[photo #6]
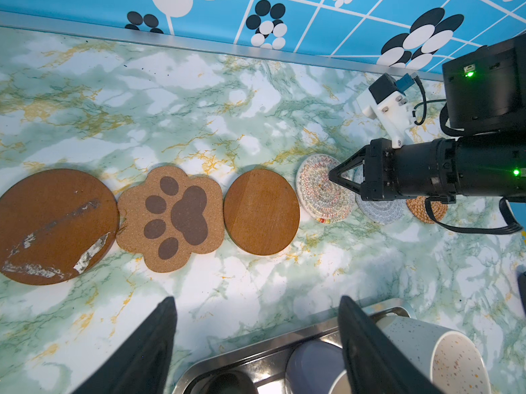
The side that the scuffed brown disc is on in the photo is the left.
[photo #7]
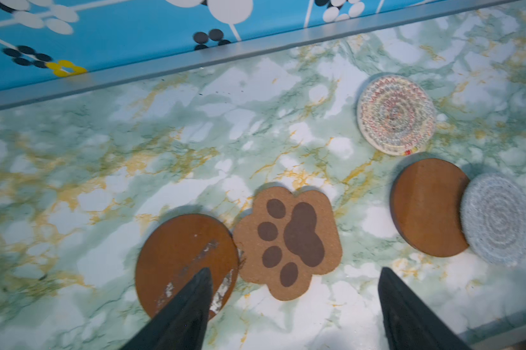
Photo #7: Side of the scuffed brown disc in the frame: right.
